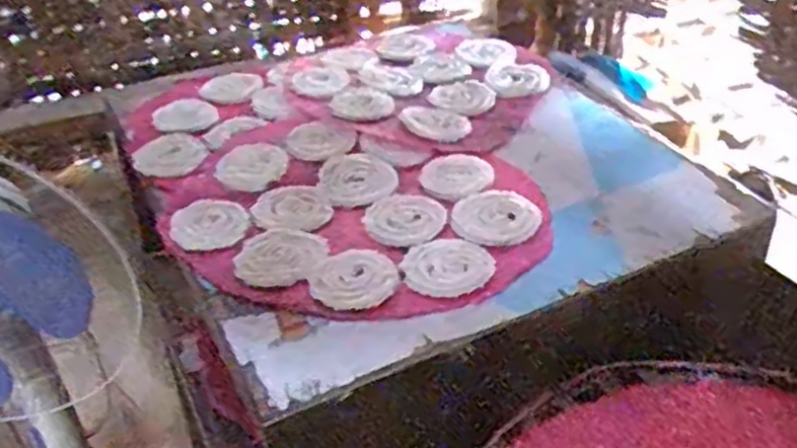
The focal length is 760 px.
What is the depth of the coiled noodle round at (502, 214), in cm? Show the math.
Opposite edges: (450, 217), (542, 217)
Actual size ≈ 8.8 cm
Apparent size = 542 − 450 = 92 px
Distance = focal length × actual size / apparent size = 760 × 8.8 / 92 = 72.7 cm
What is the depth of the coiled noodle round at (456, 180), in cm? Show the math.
Opposite edges: (424, 189), (490, 164)
Actual size ≈ 7.4 cm
Apparent size = √((490 − 424)² + (189 − 164)²) = 71 px
Distance = focal length × actual size / apparent size = 760 × 7.4 / 71 = 79.2 cm
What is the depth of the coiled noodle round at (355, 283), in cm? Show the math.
Opposite edges: (308, 281), (401, 281)
Actual size ≈ 8.1 cm
Apparent size = 401 − 308 = 93 px
Distance = focal length × actual size / apparent size = 760 × 8.1 / 93 = 66.2 cm
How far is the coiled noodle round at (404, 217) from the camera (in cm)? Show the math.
Opposite edges: (361, 220), (447, 220)
Actual size ≈ 8.3 cm
Apparent size = 447 − 361 = 86 px
Distance = focal length × actual size / apparent size = 760 × 8.3 / 86 = 73.3 cm
